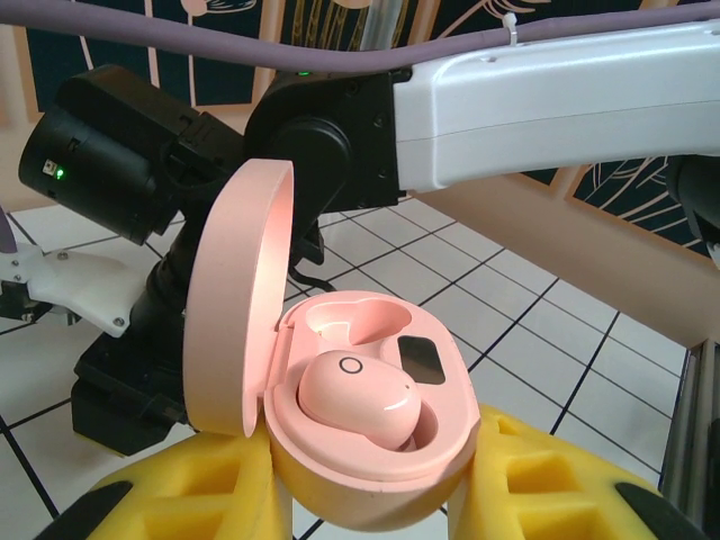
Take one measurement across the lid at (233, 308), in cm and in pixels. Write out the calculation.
Actual span ≈ 4.9 cm
Endpoints: (216, 432), (255, 159)
Span in pixels = √((255 - 216)² + (432 - 159)²) = 276 px
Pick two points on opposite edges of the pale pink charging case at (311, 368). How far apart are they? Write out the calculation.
Actual span ≈ 5.5 cm
Endpoints: (199, 248), (439, 504)
Span in pixels = √((439 - 199)² + (504 - 248)²) = 351 px
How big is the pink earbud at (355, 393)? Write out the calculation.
Actual span ≈ 2.0 cm
Endpoints: (304, 373), (417, 417)
Span in pixels = √((417 - 304)² + (417 - 373)²) = 121 px
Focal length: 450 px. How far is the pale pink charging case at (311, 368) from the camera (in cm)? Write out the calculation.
Distance = focal length · actual span / span in pixels = 450 · 5.5 / 351 = 7.1 cm
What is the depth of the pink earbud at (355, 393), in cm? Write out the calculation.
Distance = focal length · actual span / span in pixels = 450 · 2.0 / 121 = 7.4 cm
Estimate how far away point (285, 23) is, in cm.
69.4
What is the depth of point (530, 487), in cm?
7.0
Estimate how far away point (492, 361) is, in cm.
50.8
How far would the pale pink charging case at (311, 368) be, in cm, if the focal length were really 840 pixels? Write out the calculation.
Distance = focal length · actual span / span in pixels = 840 · 5.5 / 351 = 13.2 cm
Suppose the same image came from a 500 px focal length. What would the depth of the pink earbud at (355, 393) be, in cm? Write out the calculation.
Distance = focal length · actual span / span in pixels = 500 · 2.0 / 121 = 8.3 cm
